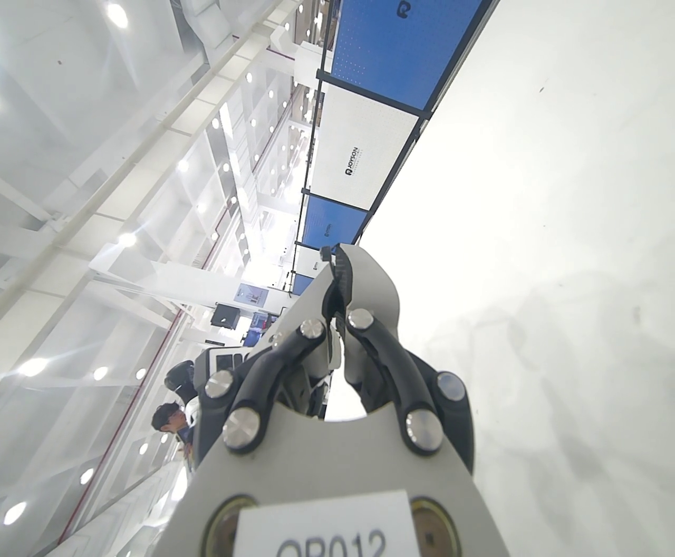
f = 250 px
* **greater camera distance (the spot at (468, 24), the spot at (144, 448)):** the spot at (144, 448)
* **depth offset the spot at (73, 164) relative to the spot at (232, 454):** 4.53 meters
* **Euclidean distance the spot at (232, 454) to the spot at (73, 164):** 7.28 meters
* **lens-to-spot at (135, 421) distance:** 6.12 meters
